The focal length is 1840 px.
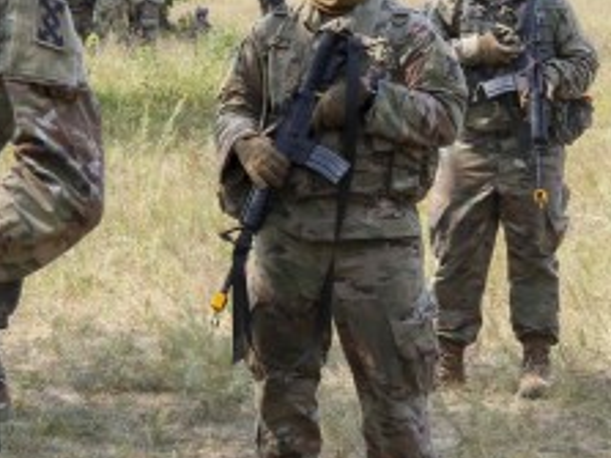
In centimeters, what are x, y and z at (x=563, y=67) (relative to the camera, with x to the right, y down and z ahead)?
(110, -69, 780)

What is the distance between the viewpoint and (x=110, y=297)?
31.4 feet

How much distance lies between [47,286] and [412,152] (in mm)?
4420

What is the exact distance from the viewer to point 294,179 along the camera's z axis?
18.7 feet

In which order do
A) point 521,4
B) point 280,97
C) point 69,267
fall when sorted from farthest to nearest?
point 69,267
point 521,4
point 280,97

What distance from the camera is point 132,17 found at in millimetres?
24460

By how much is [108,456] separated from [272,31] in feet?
6.96

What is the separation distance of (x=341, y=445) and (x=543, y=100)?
1750 mm

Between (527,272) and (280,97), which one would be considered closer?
(280,97)

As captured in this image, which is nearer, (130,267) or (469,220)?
(469,220)

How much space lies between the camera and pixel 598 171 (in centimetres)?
1291

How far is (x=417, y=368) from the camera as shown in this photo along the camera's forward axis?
18.8 feet

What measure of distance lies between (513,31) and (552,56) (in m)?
0.21

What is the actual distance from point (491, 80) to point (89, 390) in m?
2.20

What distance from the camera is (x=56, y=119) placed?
10.3 feet

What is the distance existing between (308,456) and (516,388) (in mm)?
2252

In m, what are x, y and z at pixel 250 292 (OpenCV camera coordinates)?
(-0.17, 0.20, 5.94)

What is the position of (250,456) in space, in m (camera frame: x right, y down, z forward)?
(-0.21, 0.88, 7.23)

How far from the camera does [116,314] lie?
30.5 ft

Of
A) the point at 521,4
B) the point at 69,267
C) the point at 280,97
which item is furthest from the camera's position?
the point at 69,267

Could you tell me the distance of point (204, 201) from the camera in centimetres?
1138

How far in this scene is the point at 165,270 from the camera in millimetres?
9938

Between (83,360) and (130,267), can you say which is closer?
(83,360)
